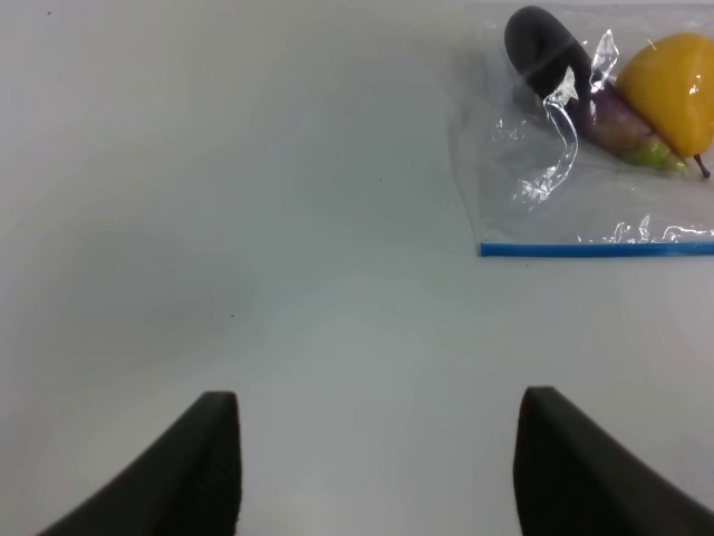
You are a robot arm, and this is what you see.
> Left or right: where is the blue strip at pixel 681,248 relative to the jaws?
right
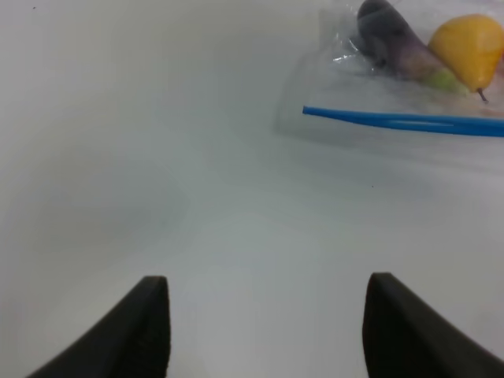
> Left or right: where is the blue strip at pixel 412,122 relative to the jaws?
right
